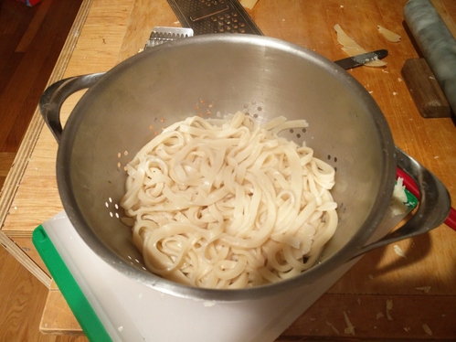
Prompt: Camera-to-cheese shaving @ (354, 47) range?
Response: Around 53.4 centimeters.

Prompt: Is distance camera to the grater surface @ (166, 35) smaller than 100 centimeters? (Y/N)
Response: Y.

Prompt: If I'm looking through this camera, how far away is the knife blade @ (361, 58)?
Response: Around 51.6 centimeters.

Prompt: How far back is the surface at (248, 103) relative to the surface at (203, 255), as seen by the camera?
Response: Around 6.7 centimeters.

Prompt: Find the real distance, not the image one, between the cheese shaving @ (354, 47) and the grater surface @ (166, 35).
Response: Around 19.6 centimeters.

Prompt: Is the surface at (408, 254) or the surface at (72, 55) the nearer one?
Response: The surface at (408, 254).

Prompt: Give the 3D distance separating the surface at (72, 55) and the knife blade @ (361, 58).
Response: Around 29.9 centimeters.

